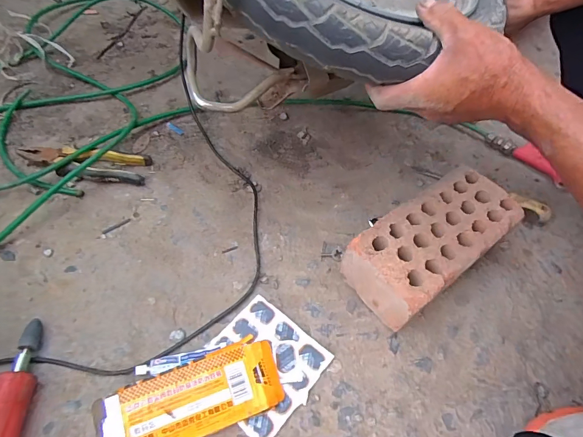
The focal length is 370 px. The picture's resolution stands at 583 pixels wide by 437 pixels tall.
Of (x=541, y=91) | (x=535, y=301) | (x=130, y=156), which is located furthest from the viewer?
(x=130, y=156)

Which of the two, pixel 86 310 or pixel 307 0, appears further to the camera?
pixel 86 310

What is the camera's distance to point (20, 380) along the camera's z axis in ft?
1.27

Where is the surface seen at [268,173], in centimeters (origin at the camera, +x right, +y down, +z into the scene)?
(-3.8, -7.5, 60.5)

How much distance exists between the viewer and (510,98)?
31.0 cm

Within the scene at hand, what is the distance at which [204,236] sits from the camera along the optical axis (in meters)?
0.53

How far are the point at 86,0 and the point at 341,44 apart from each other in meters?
0.83

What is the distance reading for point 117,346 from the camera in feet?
1.45

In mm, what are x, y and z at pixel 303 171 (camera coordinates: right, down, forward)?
(20, -77, 610)

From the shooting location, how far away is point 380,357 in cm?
45.5

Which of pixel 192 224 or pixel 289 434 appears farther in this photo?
pixel 192 224

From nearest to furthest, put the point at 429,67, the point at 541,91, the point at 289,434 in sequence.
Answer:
the point at 541,91 < the point at 429,67 < the point at 289,434

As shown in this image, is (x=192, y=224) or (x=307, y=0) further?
(x=192, y=224)

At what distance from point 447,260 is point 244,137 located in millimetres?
394

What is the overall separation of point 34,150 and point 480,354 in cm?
70.9

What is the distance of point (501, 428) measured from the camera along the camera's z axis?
41.7cm

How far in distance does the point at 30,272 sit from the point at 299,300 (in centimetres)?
35.8

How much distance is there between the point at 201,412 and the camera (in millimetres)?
385

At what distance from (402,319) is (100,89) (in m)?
0.67

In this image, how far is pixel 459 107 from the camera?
333 mm

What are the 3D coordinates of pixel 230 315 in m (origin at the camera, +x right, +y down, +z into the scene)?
(-0.078, 0.124, 0.468)

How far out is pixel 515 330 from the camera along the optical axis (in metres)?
0.49

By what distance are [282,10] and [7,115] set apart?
572 millimetres
